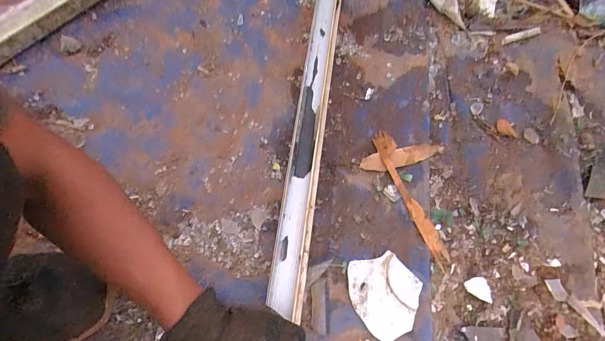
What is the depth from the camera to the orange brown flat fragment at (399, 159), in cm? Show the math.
Edges: (359, 166), (439, 149)
True span across the view ≈ 11.7 cm
Apparent span = √((439 - 359)² + (166 - 149)²) = 82 px
Focal length ≈ 350 px
Distance = focal length × true span / apparent span = 350 × 11.7 / 82 = 49.9 cm
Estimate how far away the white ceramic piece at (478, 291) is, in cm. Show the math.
Edges: (465, 289), (490, 289)
True span across the view ≈ 3.2 cm
Apparent span = 490 - 465 = 25 px
Distance = focal length × true span / apparent span = 350 × 3.2 / 25 = 44.8 cm
